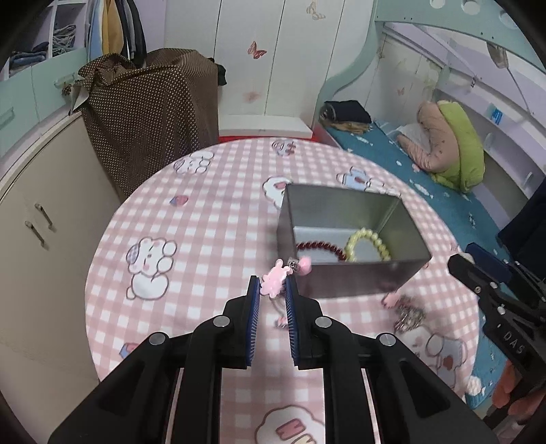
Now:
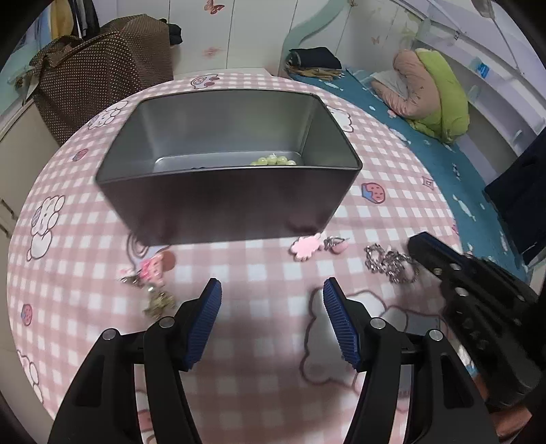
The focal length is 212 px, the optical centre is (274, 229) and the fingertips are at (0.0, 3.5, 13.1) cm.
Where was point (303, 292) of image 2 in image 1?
[391, 327]
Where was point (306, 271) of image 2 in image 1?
[391, 314]
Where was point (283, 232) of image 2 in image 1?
[377, 290]
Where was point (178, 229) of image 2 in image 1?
[313, 289]
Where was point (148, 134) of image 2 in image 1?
[291, 211]
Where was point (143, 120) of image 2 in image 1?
[287, 200]
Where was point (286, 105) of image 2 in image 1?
[378, 202]
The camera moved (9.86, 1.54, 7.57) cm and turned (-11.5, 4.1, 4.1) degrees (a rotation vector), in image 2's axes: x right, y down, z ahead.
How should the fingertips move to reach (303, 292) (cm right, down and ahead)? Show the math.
Match in image 1: (391, 327)
Lens distortion: too large to triangulate
Depth by eye: about 13.5 cm
Right of the camera: about 2.0 cm
Down from the camera: about 4.2 cm
From the fingertips = (right, down, depth) - fingertips = (2.0, 4.2, 13.5) - (0.0, 3.5, 13.1) = (2.0, 0.7, 0.4) cm
If I closed now, would that point be between the fingertips? maybe
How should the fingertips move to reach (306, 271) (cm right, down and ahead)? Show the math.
Match in image 1: (391, 314)
Lens distortion: too large to triangulate
Depth by eye: about 14.3 cm
Right of the camera = (x - centre x) * depth / focal length = (306 - 274) * 14.3 / 212 = 2.2 cm
Down from the camera = (y - centre y) * depth / focal length = (271 - 229) * 14.3 / 212 = 2.8 cm
From the fingertips = (right, down, depth) - fingertips = (2.2, 2.8, 14.3) - (0.0, 3.5, 13.1) = (2.2, -0.7, 1.2) cm
If I closed now, would that point be between the fingertips? maybe
